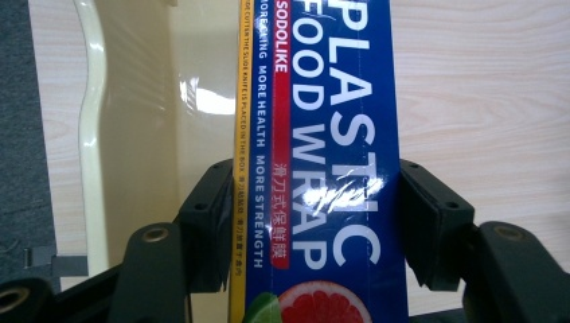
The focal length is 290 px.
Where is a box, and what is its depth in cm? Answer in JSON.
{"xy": [319, 272], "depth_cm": 8.5}
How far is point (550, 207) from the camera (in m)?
0.383
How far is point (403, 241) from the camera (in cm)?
9.0
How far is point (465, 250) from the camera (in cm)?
7.2
